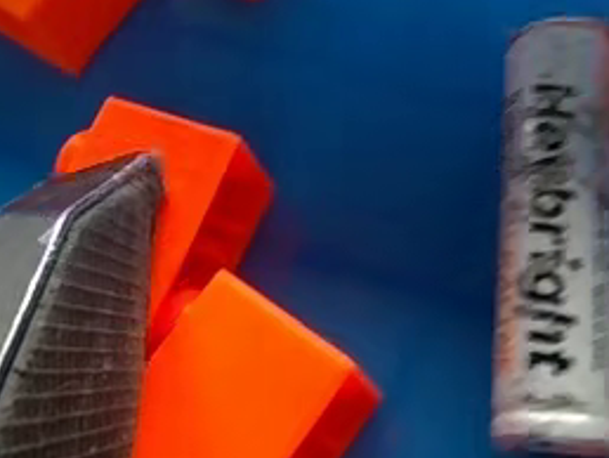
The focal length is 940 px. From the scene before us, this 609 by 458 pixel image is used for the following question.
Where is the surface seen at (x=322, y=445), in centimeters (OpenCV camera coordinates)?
(0.2, 2.2, 10.0)

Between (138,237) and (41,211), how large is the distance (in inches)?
0.58

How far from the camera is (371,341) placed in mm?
113

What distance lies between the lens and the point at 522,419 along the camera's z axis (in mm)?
92

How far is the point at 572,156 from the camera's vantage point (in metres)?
0.101

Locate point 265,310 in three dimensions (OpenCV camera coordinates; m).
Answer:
(-0.004, 0.008, 0.100)

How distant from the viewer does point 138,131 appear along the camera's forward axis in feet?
0.361

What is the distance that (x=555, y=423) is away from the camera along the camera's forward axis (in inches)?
3.57

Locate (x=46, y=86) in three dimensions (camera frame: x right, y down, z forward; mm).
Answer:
(-39, -22, 141)

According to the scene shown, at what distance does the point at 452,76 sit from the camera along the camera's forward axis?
0.402ft

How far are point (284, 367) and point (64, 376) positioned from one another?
0.101 feet

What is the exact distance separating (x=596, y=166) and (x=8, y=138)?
85 millimetres

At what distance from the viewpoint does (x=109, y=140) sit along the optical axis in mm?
111

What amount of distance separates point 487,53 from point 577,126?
2.4cm

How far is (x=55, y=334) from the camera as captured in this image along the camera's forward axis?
0.233 ft

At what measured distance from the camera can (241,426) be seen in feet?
0.320

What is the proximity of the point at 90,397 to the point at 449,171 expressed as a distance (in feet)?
0.189
